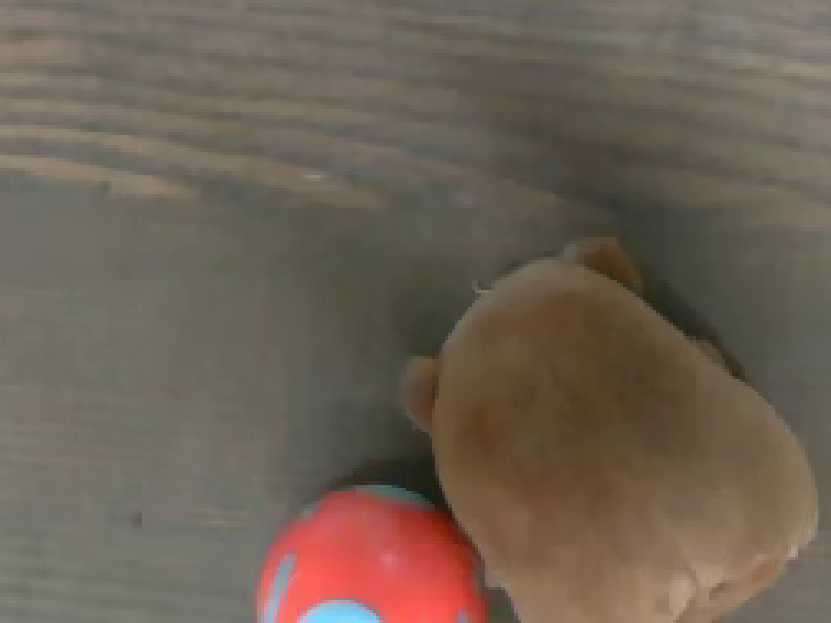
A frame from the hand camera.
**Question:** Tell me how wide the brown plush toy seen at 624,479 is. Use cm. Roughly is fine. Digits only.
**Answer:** 7

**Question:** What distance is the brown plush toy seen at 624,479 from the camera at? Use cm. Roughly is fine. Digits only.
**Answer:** 24

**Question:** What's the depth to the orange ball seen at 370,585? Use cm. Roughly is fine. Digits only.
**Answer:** 26

